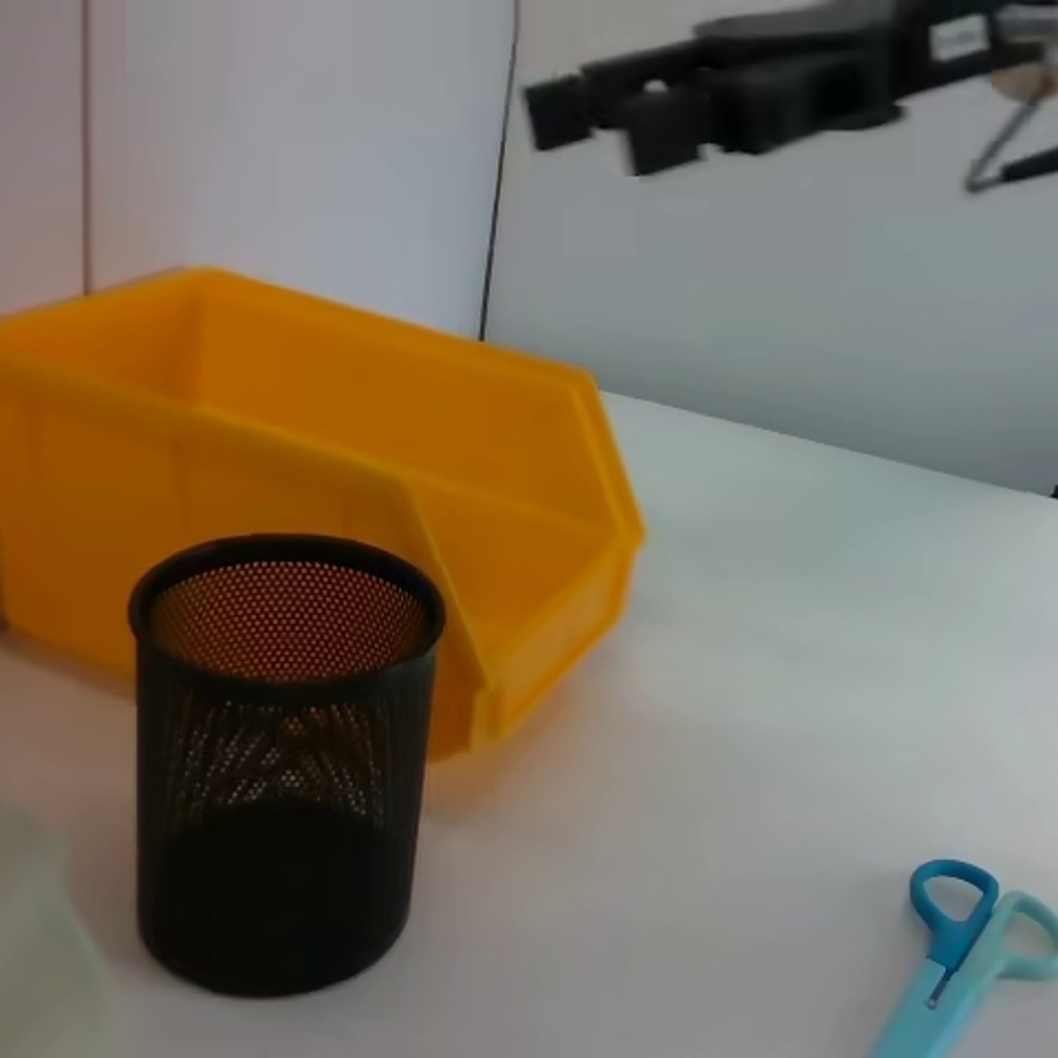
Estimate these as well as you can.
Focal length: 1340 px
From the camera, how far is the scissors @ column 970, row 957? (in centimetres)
41.7 centimetres or so.
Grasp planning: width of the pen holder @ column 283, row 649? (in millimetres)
Something like 74 millimetres.
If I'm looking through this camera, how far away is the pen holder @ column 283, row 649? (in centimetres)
It's 40.7 centimetres away.
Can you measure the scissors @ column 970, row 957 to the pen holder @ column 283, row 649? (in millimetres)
231 millimetres or so.
